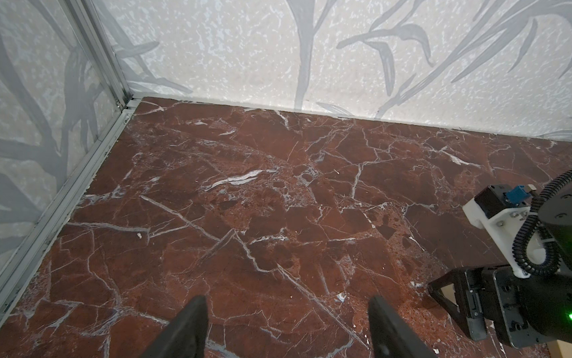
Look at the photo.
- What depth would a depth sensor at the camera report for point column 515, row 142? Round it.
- 21in
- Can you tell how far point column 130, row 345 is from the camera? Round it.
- 9in
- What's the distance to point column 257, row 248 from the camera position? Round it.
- 13in
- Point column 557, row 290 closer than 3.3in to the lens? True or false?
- false
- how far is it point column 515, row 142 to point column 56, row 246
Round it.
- 36in
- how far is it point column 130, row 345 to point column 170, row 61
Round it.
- 18in
